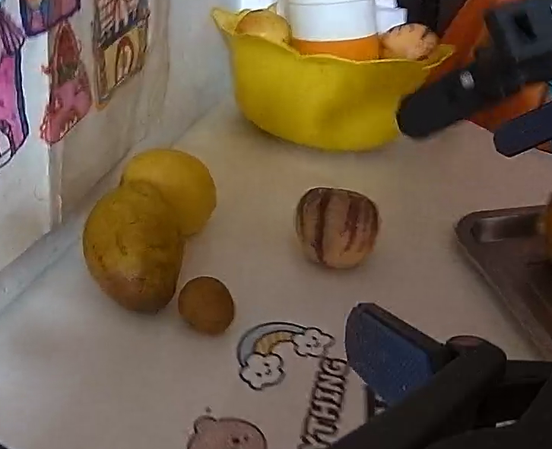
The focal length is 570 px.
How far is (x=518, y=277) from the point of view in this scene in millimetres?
357

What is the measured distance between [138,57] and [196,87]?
150mm

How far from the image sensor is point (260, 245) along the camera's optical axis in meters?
0.353

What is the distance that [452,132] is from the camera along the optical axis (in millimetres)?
580

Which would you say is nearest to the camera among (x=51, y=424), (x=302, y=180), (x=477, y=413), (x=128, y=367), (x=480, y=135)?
(x=477, y=413)

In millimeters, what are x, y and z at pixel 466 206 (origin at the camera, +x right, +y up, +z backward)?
(155, 12, -439)

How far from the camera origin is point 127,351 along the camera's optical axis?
253mm

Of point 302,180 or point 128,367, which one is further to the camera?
point 302,180

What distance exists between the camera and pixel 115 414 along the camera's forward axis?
0.723 ft

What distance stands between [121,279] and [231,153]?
218mm

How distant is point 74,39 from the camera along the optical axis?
0.828 feet

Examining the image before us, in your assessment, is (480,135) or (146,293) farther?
(480,135)

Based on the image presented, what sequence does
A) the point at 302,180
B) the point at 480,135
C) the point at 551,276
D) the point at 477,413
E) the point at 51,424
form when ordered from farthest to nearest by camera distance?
the point at 480,135, the point at 302,180, the point at 551,276, the point at 51,424, the point at 477,413

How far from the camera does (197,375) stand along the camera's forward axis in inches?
9.83

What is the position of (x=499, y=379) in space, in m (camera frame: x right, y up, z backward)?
(0.040, -0.027, -0.091)

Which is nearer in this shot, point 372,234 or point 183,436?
point 183,436

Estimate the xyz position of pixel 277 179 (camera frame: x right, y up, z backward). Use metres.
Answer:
(0.001, 0.034, -0.431)

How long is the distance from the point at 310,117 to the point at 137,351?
26.2cm

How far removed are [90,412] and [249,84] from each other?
1.056 feet

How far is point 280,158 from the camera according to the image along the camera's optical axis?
1.521 feet

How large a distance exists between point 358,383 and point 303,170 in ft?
0.748

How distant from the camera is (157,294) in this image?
267 mm

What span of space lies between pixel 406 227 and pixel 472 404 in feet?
1.051
